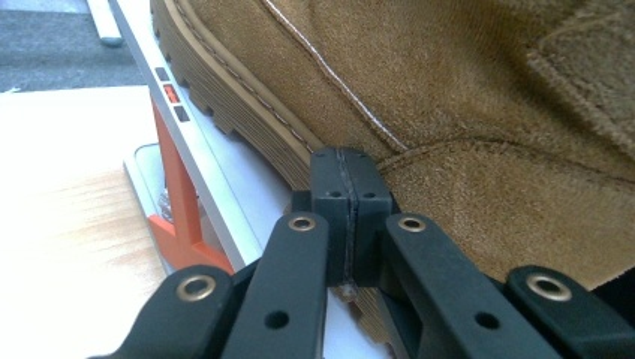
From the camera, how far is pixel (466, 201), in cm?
10.1 centimeters

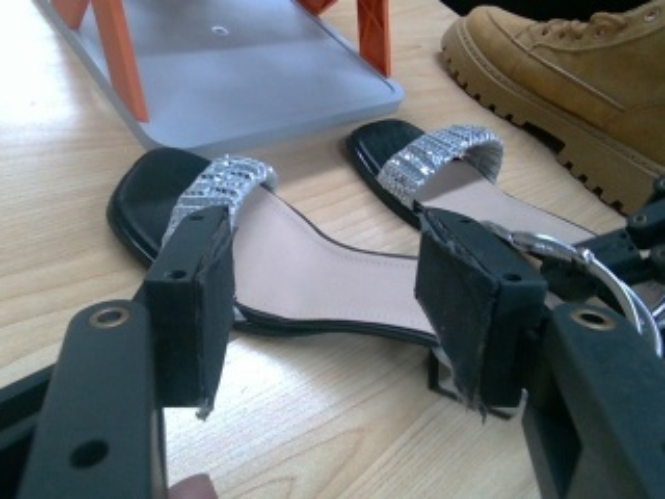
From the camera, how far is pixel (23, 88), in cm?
26.5 centimeters

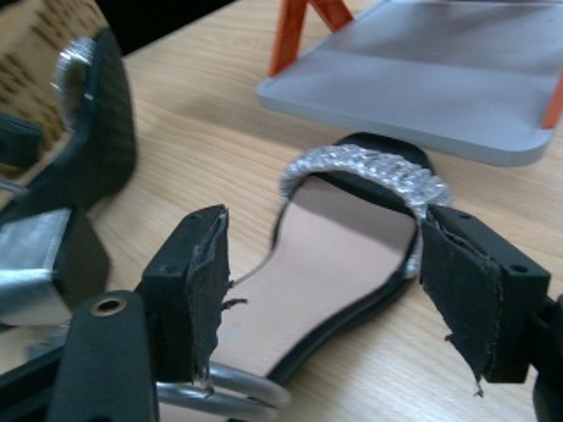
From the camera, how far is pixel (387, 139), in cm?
24.3 centimeters

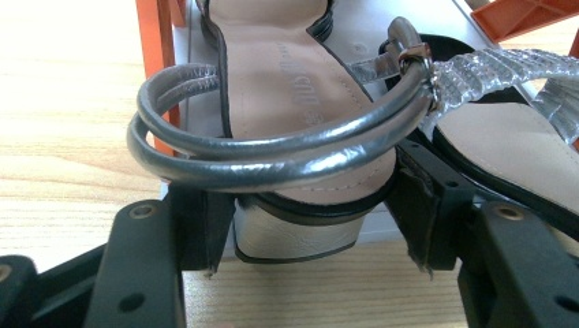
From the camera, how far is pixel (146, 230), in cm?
6.6 centimeters

